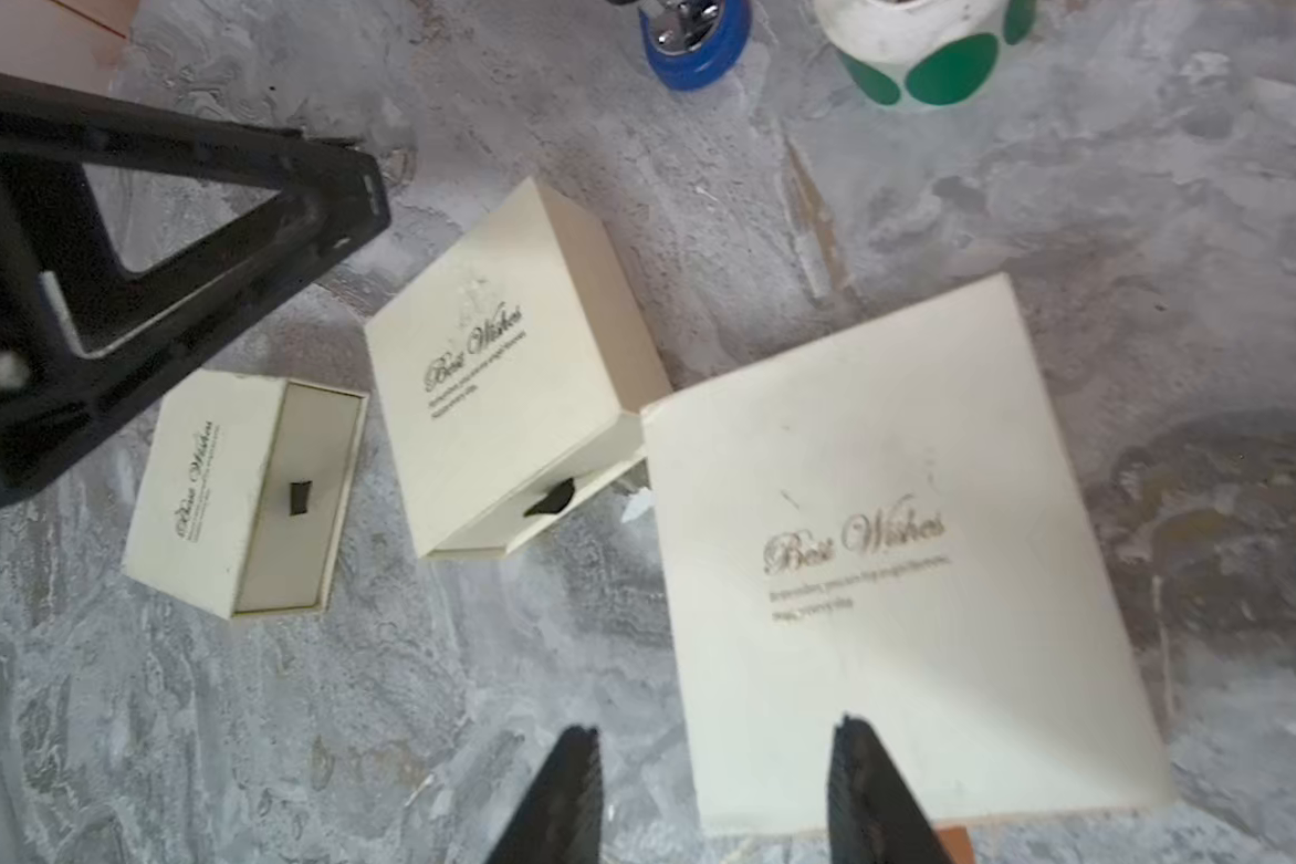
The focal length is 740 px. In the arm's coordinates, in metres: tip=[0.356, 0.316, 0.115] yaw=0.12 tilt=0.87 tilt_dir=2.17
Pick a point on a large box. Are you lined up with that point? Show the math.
Large box: pixel (886, 540)
Spot straight below the gripper: (880, 701)
Offset right in the picture ≈ 0.002 m
Offset up in the picture ≈ 0.029 m
Picture right, in the arm's axes = (cos(yaw), sin(yaw)) = (cos(0.12), sin(0.12)) = (0.993, 0.120)
Picture up, in the arm's axes = (-sin(yaw), cos(yaw)) = (-0.120, 0.993)
Move = offset right × picture right + offset up × picture up = 0.002 × (0.993, 0.120) + 0.029 × (-0.120, 0.993) = (-0.001, 0.029) m
Goal = tip + move = (0.356, 0.316) + (-0.001, 0.029) = (0.355, 0.345) m
Distance to move = √((-0.001)² + 0.029²) = 0.029 m
Lined up (within 0.02 m)? 0.029 ≥ 0.02, so no
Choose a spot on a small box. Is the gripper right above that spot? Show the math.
Small box: pixel (208, 482)
Spot straight below the gripper: (880, 701)
Offset right in the picture ≈ -0.252 m
Offset up in the picture ≈ 0.052 m
Picture right, in the arm's axes = (cos(yaw), sin(yaw)) = (cos(0.12), sin(0.12)) = (0.993, 0.120)
Picture up, in the arm's axes = (-sin(yaw), cos(yaw)) = (-0.120, 0.993)
Move = offset right × picture right + offset up × picture up = -0.252 × (0.993, 0.120) + 0.052 × (-0.120, 0.993) = (-0.256, 0.021) m
Goal = tip + move = (0.356, 0.316) + (-0.256, 0.021) = (0.100, 0.337) m
Distance to move = √((-0.256)² + 0.021²) = 0.257 m
Lined up (within 0.02 m)? 0.257 ≥ 0.02, so no
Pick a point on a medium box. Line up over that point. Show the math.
Medium box: pixel (507, 380)
Spot straight below the gripper: (880, 701)
Offset right in the picture ≈ -0.106 m
Offset up in the picture ≈ 0.073 m
Picture right, in the arm's axes = (cos(yaw), sin(yaw)) = (cos(0.12), sin(0.12)) = (0.993, 0.120)
Picture up, in the arm's axes = (-sin(yaw), cos(yaw)) = (-0.120, 0.993)
Move = offset right × picture right + offset up × picture up = -0.106 × (0.993, 0.120) + 0.073 × (-0.120, 0.993) = (-0.114, 0.060) m
Goal = tip + move = (0.356, 0.316) + (-0.114, 0.060) = (0.242, 0.376) m
Distance to move = √((-0.114)² + 0.060²) = 0.129 m
Lined up before moving (within 0.02 m)? 0.129 ≥ 0.02, so no
